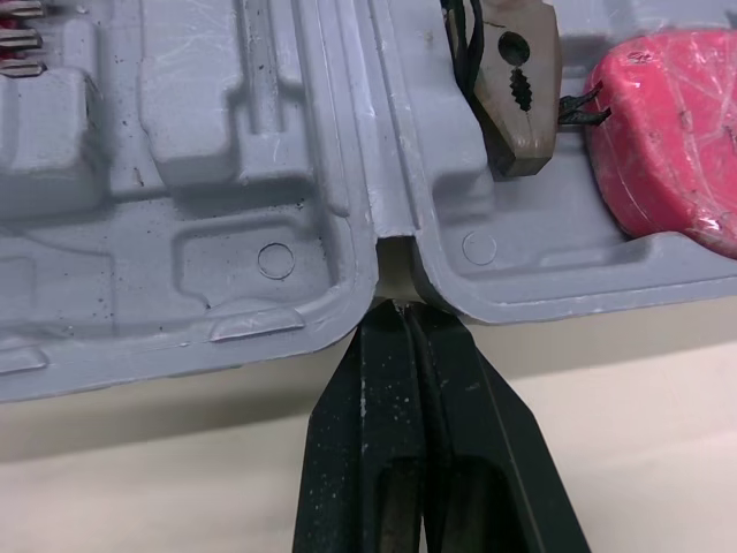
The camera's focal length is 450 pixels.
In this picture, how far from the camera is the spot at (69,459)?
around 95 millimeters
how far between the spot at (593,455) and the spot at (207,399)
around 91 millimeters
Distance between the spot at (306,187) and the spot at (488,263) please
around 46 millimeters
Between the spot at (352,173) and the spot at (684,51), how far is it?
around 90 millimeters
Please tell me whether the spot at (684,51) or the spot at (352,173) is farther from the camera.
the spot at (684,51)
